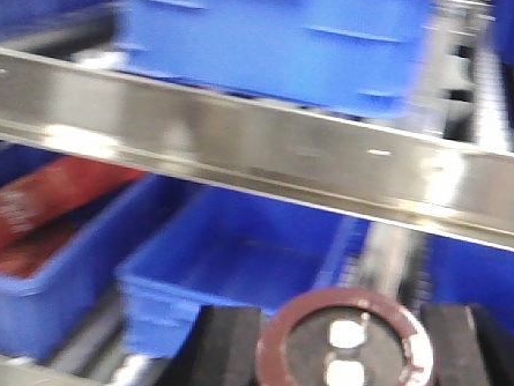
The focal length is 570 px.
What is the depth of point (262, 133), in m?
0.548
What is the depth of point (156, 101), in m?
0.556
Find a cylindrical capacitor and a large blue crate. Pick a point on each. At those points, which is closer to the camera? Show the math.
Cylindrical capacitor: pixel (345, 380), depth ≈ 9.4 cm
Large blue crate: pixel (312, 20), depth ≈ 56.7 cm
Comparison: 9.4 < 56.7
Answer: cylindrical capacitor
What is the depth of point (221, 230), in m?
1.382
